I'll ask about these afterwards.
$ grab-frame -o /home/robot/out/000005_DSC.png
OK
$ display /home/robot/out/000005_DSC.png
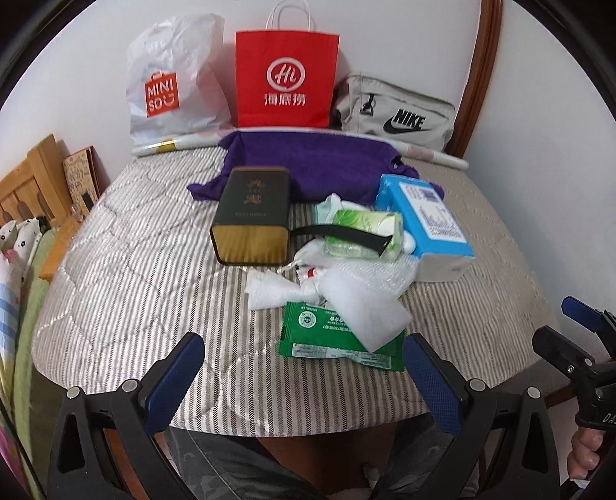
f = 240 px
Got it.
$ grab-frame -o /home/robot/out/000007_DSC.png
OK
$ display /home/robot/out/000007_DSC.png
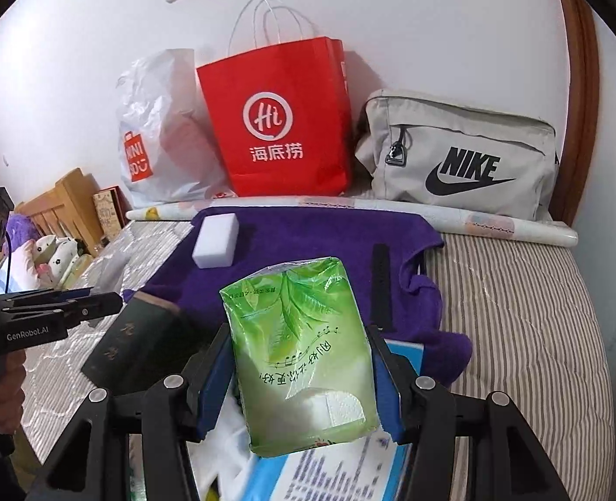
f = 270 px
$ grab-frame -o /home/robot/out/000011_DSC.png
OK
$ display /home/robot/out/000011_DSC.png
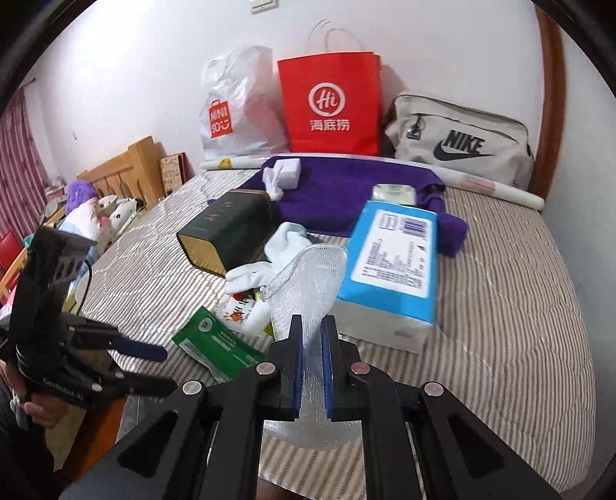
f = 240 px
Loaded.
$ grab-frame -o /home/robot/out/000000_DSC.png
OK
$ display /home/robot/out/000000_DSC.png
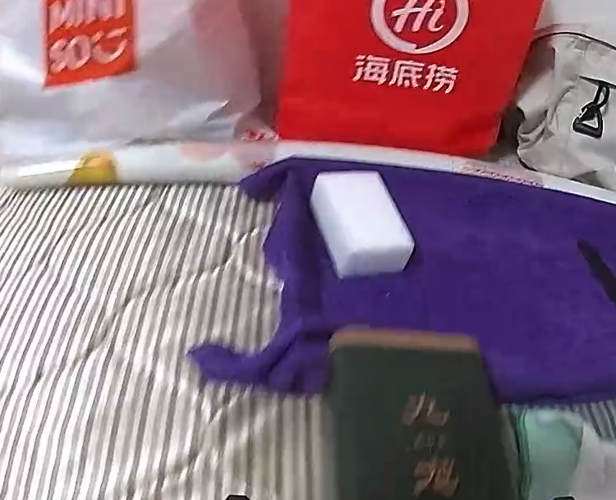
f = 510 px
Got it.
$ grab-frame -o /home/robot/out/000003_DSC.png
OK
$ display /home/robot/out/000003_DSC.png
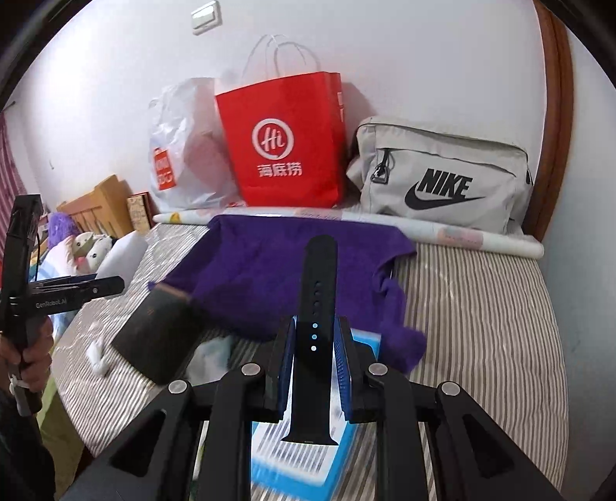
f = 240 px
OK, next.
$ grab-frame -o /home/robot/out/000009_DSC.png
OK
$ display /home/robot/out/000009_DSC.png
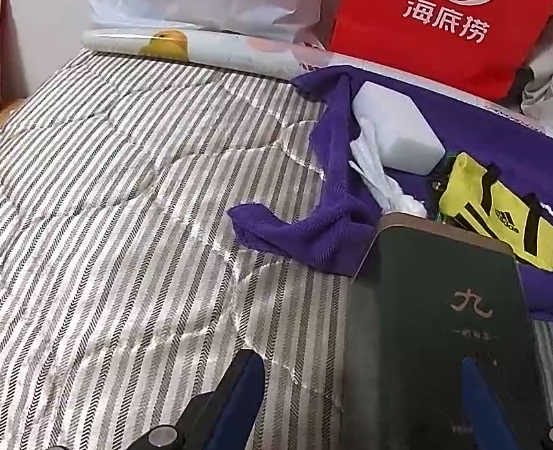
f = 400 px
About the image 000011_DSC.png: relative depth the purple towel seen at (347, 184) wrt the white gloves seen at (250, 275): 18.1 cm
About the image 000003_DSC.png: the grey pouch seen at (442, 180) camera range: 33.4 cm
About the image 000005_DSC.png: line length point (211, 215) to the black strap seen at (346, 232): 19.6 cm
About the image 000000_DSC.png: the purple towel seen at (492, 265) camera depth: 38.5 cm
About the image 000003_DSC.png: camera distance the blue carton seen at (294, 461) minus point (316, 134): -26.8 cm
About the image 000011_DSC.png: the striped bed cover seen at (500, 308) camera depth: 21.1 cm
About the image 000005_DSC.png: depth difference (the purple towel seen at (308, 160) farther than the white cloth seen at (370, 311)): 23.4 cm
